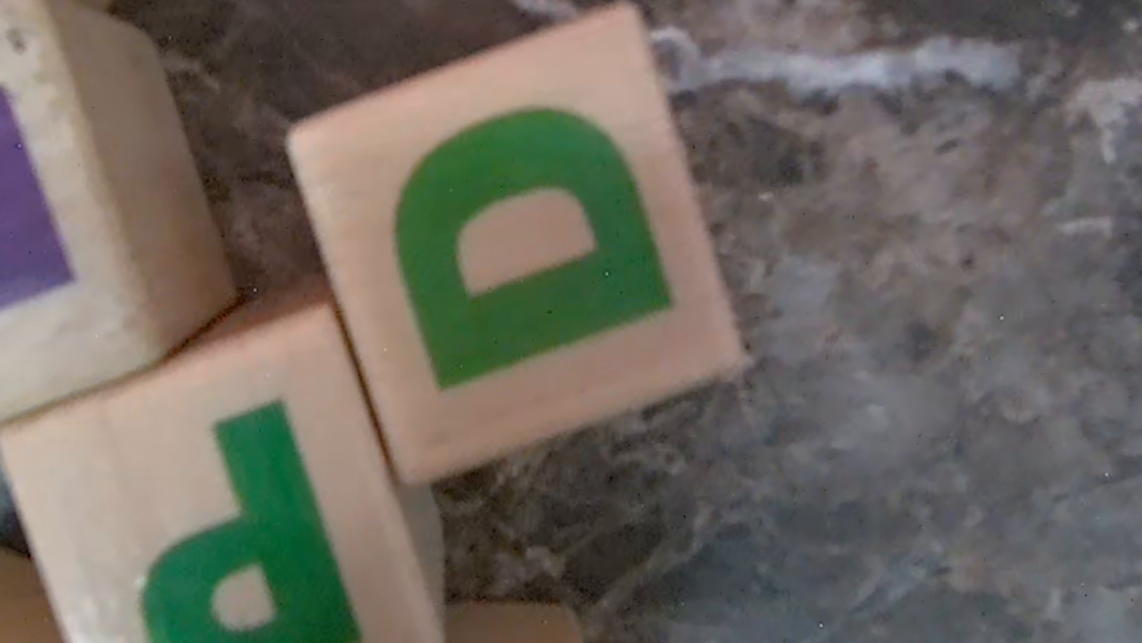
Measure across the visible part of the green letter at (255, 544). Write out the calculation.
Actual span ≈ 1.5 cm
Opposite edges: (144, 581), (322, 522)
Apparent span = √((322 − 144)² + (581 − 522)²) = 188 px
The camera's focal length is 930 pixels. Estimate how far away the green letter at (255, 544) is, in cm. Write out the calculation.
Distance = focal length × actual span / apparent span = 930 × 1.5 / 188 = 7.4 cm
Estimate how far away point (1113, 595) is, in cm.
10.7
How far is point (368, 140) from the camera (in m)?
0.07
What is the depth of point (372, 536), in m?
0.08
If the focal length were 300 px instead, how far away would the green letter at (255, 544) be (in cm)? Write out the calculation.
Distance = focal length × actual span / apparent span = 300 × 1.5 / 188 = 2.4 cm
